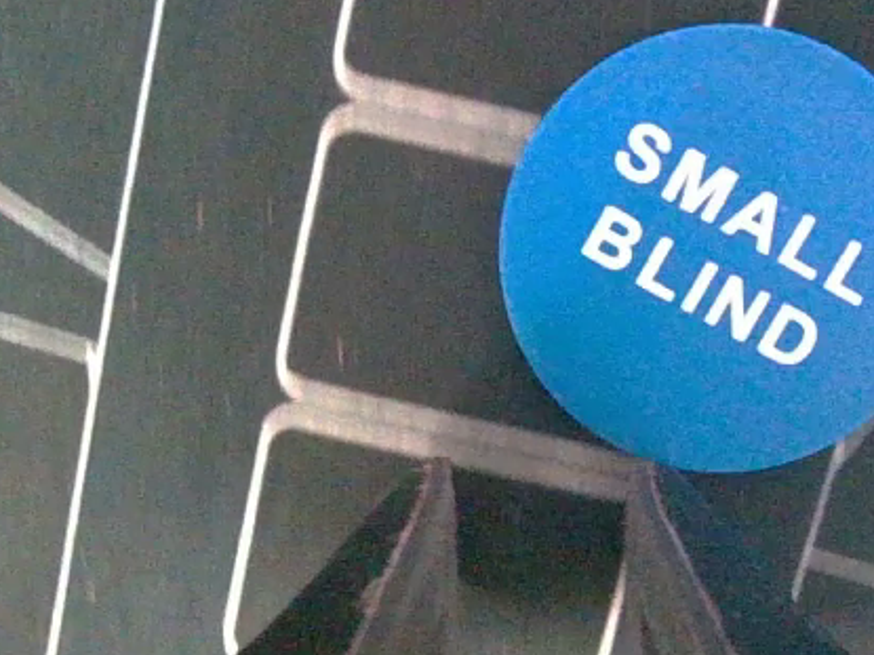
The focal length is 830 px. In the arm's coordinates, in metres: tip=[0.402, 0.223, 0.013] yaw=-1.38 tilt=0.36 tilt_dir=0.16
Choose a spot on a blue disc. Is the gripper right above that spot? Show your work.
Blue disc: pixel (727, 220)
Where the gripper would land: (539, 507)
Error right in the picture: about 0.019 m
Error up in the picture: about 0.035 m
Picture right, in the arm's axes = (cos(yaw), sin(yaw)) = (cos(-1.38), sin(-1.38)) = (0.190, -0.982)
Picture up, in the arm's axes = (-sin(yaw), cos(yaw)) = (0.982, 0.190)
Move = error right * picture right + error up * picture up = 0.019 * (0.190, -0.982) + 0.035 * (0.982, 0.190) = (0.038, -0.012) m
Target = tip + move = (0.402, 0.223) + (0.038, -0.012) = (0.440, 0.211) m
Length of the move = sqrt(0.038^2 + (-0.012)^2) = 0.040 m
Lined up (within 0.02 m)? 0.040 >= 0.02, so no
